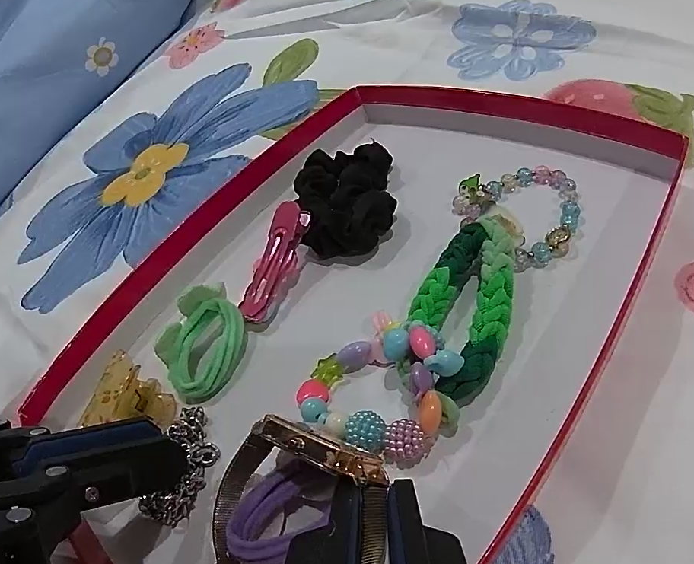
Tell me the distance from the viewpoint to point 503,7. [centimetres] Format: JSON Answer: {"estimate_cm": 31.8}
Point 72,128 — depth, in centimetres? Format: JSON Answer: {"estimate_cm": 49.3}
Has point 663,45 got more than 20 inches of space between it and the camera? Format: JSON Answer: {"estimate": false}
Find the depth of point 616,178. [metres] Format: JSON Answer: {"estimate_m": 0.200}
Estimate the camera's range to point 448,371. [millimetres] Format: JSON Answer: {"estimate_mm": 141}
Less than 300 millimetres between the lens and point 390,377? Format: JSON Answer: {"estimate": true}
